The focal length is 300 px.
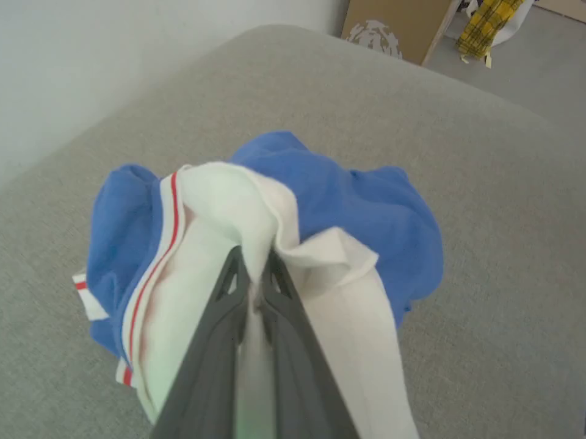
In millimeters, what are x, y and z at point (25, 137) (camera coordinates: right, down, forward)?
(-321, -99, 326)

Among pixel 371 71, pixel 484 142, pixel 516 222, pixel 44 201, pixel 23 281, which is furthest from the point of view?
pixel 371 71

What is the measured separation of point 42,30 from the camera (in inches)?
11.06

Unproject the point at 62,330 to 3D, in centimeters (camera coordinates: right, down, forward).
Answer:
(-14.2, 6.9, 17.3)

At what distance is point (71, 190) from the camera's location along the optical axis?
0.816 feet

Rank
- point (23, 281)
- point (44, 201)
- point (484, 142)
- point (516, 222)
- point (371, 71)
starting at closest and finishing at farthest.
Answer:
point (23, 281) < point (44, 201) < point (516, 222) < point (484, 142) < point (371, 71)

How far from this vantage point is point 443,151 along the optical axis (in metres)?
0.333

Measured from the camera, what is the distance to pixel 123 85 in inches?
15.53

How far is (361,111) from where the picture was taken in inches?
14.37

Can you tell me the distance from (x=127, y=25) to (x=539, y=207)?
0.503 metres

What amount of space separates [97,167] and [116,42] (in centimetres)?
19.9

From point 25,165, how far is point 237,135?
0.281 meters

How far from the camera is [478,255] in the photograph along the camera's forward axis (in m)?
0.257

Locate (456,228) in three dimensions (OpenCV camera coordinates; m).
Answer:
(0.138, 0.008, 0.269)

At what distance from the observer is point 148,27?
377mm

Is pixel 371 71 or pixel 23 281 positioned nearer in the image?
pixel 23 281

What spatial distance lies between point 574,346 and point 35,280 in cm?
38.6

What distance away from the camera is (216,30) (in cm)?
47.2

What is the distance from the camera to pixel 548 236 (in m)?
0.285

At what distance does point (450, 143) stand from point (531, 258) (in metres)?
0.141

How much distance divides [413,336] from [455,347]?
0.029 metres

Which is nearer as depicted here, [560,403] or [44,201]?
[560,403]

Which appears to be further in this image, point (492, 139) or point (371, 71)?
point (371, 71)
